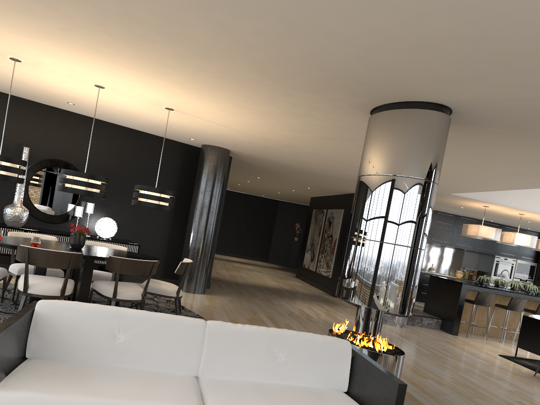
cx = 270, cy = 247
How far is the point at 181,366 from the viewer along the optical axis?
2.74m

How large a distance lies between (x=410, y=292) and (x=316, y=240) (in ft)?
33.3

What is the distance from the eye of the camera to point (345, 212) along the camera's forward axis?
12.3m

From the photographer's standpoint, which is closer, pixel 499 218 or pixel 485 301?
pixel 485 301

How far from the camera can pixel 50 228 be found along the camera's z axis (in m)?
7.70

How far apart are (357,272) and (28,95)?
18.9ft

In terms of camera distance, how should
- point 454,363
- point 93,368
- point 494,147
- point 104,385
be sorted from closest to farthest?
point 104,385
point 93,368
point 494,147
point 454,363

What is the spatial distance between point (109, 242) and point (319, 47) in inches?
217

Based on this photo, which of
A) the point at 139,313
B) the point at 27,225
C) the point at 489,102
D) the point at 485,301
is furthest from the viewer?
the point at 485,301

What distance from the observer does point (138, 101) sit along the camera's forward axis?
6011 mm

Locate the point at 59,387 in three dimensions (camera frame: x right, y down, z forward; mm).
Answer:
(-984, 657, 2180)

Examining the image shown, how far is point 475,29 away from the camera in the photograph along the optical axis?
8.64ft

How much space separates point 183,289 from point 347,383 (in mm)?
5981

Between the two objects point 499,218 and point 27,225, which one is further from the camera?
point 499,218

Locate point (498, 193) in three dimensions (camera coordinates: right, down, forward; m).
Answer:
(4.56, -1.08, 9.31)

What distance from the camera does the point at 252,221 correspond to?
19769 mm

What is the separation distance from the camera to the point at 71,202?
7.81 m

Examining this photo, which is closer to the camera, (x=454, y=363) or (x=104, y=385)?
(x=104, y=385)

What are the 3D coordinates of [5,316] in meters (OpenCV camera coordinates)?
(-2.78, 0.73, 4.89)

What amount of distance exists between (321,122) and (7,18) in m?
3.17

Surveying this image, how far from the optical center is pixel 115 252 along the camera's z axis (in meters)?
6.01

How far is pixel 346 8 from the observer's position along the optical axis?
266 centimetres

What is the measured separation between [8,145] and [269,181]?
7092 millimetres
